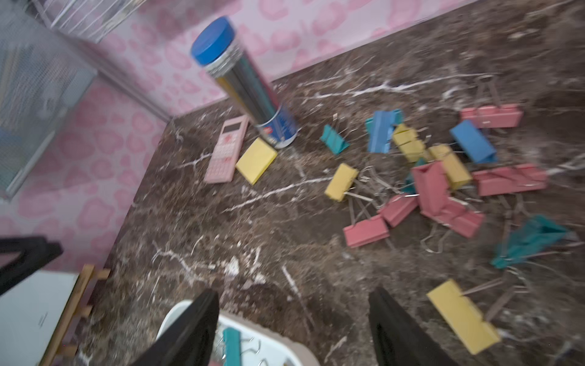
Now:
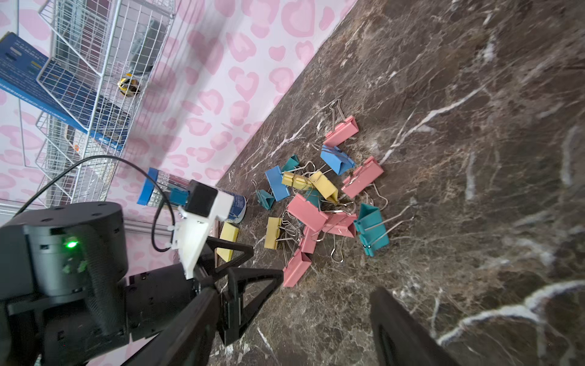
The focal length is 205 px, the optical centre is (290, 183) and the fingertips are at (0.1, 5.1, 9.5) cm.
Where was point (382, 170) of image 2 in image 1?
[541, 186]
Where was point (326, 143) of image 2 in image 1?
[468, 120]
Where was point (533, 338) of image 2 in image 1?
out of view
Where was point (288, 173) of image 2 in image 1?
[409, 128]
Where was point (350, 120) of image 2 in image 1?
[513, 109]
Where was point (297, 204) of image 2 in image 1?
[433, 175]
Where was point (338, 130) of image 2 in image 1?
[485, 112]
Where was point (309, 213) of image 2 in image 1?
[434, 190]
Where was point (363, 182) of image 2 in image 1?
[508, 187]
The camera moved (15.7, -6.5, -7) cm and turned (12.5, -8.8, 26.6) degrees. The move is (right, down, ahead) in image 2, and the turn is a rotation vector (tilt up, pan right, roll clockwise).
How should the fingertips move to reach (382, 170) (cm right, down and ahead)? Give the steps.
Same point in image 1: (541, 186)
Lens distortion: small
Without the rotation = (541, 186) rotated by (-12.5, 8.8, -26.6) degrees = (602, 92)
Parallax in x = 602 - 382 = 220 px
Pixels from centre = 602 - 290 = 312 px
Depth = (focal length · move right - pixels from centre · move ahead) / parallax = (205 · 15.7 - 312 · (-7)) / 220 = (3218.5 - (-2184)) / 220 = 5402.5 / 220 = 24.6 cm
Right of the camera ≈ 11.0 cm
Down from the camera ≈ -1.4 cm
From the fingertips = (right, down, depth) - fingertips = (11.0, -1.4, 24.6) - (0.1, 5.1, 9.5) = (10.9, -6.5, 15.1) cm
Would the fingertips close on that exact spot? no
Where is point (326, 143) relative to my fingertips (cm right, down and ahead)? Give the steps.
Same point in image 1: (468, 120)
Lens distortion: small
Without the rotation = (468, 120) rotated by (-12.5, 8.8, -26.6) degrees = (468, 77)
Parallax in x = 468 - 326 = 142 px
Pixels from centre = 468 - 290 = 178 px
Depth = (focal length · move right - pixels from centre · move ahead) / parallax = (205 · 15.7 - 178 · (-7)) / 142 = (3218.5 - (-1246)) / 142 = 4464.5 / 142 = 31.4 cm
Right of the camera ≈ 5.5 cm
Down from the camera ≈ -5.7 cm
From the fingertips = (right, down, depth) - fingertips = (5.5, -5.7, 31.4) - (0.1, 5.1, 9.5) = (5.4, -10.8, 21.9) cm
Would the fingertips close on that exact spot? no
